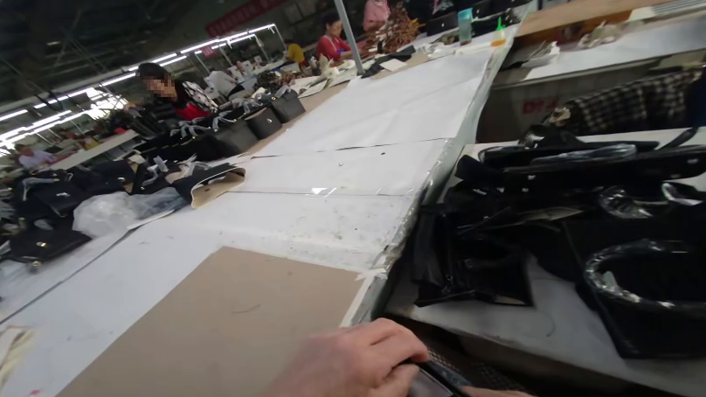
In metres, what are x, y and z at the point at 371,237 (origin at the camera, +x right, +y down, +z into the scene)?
(0.037, 0.110, 0.563)

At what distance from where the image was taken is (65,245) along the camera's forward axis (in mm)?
957

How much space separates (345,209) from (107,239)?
36.72 inches

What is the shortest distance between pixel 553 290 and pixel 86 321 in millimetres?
983

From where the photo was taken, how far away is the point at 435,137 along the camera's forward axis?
94.2 cm

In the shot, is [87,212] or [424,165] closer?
[424,165]

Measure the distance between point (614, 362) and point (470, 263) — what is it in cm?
24.4

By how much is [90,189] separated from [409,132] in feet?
4.595

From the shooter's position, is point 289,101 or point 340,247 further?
point 289,101

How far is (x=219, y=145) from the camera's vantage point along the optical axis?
1390 millimetres

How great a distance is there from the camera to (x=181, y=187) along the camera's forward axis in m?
0.974

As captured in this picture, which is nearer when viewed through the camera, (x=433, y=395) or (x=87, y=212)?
(x=433, y=395)

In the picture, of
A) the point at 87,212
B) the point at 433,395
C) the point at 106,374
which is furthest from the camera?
the point at 87,212

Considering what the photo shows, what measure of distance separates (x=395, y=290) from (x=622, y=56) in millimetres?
1683

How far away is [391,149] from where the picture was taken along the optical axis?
0.928 metres

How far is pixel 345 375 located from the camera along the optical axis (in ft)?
0.522

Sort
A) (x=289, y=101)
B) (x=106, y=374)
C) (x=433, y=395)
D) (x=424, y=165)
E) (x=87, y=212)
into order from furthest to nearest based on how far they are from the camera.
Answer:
(x=289, y=101) → (x=87, y=212) → (x=424, y=165) → (x=106, y=374) → (x=433, y=395)

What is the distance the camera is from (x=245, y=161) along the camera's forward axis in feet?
4.035

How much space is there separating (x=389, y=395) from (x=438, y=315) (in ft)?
1.162

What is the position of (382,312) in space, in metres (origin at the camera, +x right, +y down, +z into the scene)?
(0.060, 0.305, 0.525)

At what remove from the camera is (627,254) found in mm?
421

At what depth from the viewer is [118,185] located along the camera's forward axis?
109.3 cm

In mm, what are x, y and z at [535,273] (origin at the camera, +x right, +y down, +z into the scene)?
(333, 187, 520)
